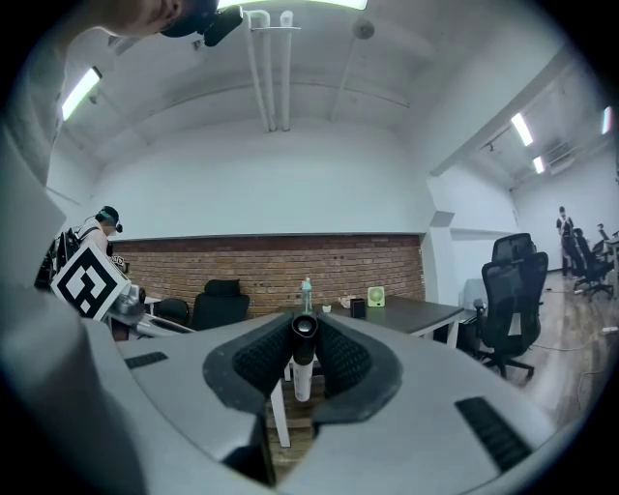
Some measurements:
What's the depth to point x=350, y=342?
About 0.07 m
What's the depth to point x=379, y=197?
About 1.49 m
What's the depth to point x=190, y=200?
About 1.29 m
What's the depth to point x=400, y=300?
About 1.16 m
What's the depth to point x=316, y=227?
About 1.35 m
